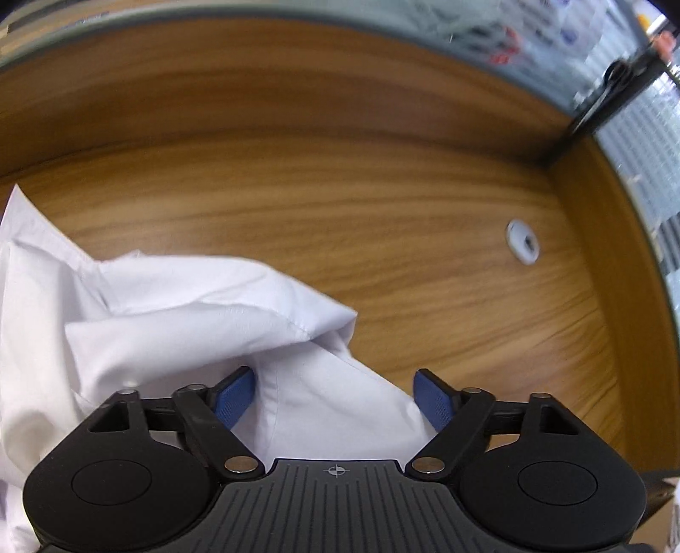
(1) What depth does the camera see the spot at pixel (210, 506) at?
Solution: 4.5 centimeters
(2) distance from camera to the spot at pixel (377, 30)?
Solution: 19.8 centimeters
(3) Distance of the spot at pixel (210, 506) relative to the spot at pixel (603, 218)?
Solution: 53.8 centimeters
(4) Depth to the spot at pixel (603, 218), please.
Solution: 35.0 centimeters
